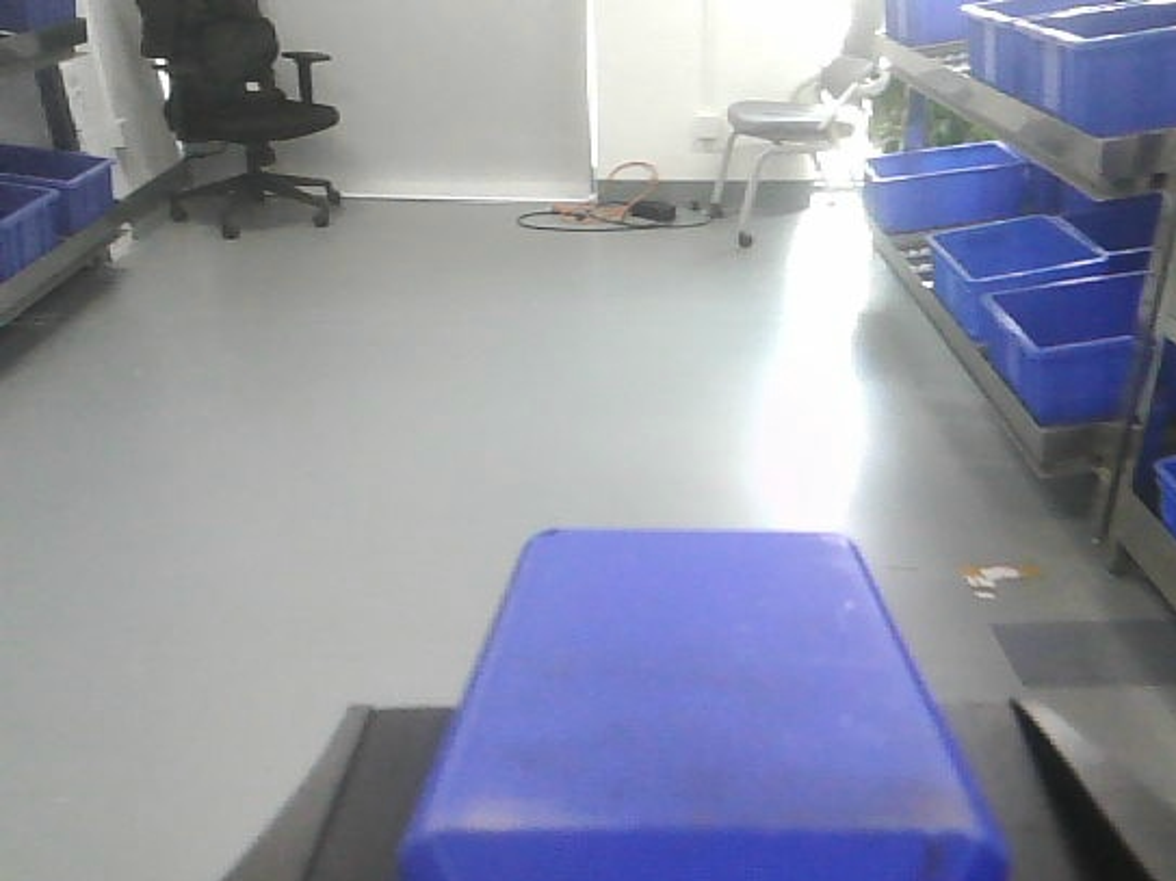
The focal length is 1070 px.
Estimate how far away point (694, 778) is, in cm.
7.7
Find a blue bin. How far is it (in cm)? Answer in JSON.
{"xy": [704, 821], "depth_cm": 7.2}
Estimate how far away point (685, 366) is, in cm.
292.0
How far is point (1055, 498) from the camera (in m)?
2.173
